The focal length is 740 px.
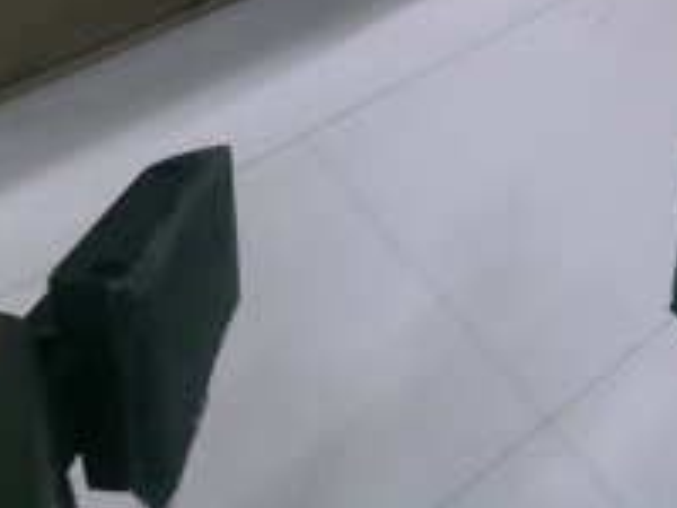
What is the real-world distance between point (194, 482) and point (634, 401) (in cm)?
9.2

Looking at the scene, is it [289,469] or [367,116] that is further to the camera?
[367,116]

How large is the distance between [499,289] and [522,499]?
4.7 centimetres

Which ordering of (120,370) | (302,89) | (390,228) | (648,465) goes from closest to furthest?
(120,370), (648,465), (390,228), (302,89)

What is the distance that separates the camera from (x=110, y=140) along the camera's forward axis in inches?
7.40

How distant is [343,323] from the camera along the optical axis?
16.2cm

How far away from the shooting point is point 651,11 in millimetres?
211

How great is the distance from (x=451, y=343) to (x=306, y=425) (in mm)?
36

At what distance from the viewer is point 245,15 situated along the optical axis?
211 millimetres

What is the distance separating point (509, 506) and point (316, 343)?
0.052 m

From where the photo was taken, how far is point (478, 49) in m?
0.204

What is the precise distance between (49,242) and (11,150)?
0.029 meters

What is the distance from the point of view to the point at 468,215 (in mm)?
176

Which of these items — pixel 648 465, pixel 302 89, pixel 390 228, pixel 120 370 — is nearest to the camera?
pixel 120 370

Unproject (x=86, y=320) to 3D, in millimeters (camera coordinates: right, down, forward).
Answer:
(-26, 7, 79)

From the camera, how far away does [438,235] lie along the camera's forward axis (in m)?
0.173

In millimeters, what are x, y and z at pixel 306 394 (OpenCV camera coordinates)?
(-6, 29, 154)

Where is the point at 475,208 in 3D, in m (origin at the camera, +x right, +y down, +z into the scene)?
(0.034, -0.011, 0.177)

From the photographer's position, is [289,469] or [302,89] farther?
[302,89]

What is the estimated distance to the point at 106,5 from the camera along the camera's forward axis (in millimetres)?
190

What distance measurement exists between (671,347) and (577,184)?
0.047 m

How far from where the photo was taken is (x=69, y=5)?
0.605 ft
